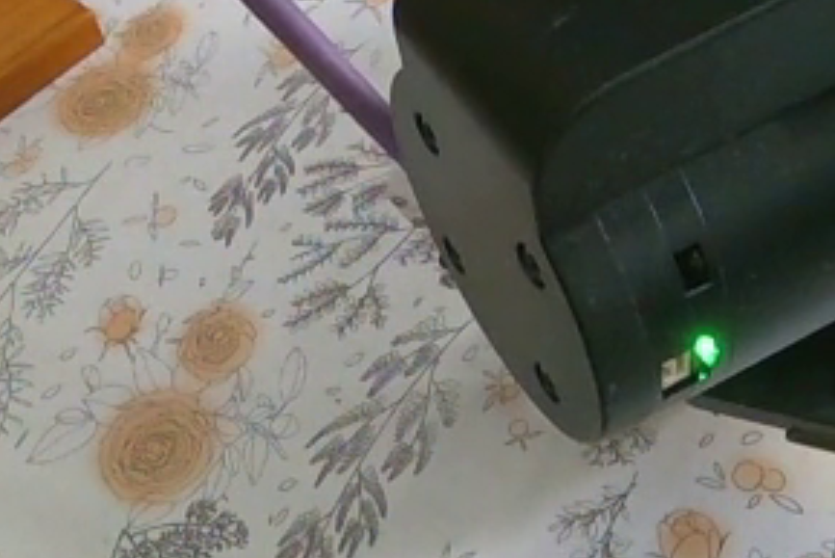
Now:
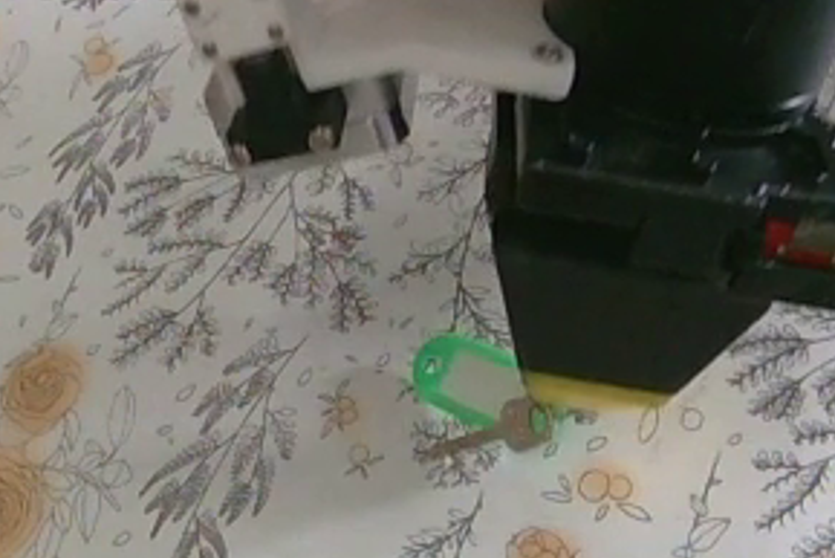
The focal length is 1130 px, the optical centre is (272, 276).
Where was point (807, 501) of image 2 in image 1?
out of view
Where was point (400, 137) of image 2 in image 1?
moved
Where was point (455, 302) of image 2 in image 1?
hidden
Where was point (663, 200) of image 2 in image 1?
moved
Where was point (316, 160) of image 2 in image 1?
moved
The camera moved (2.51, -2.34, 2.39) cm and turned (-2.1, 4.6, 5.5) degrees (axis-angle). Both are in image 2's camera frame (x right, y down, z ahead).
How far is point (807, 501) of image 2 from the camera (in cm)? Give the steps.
In image 1: out of view, so can't triangulate
Estimated depth: about 28.1 cm
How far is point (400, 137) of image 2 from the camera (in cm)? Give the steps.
In image 1: it moved, so can't triangulate
Estimated depth: about 23.4 cm
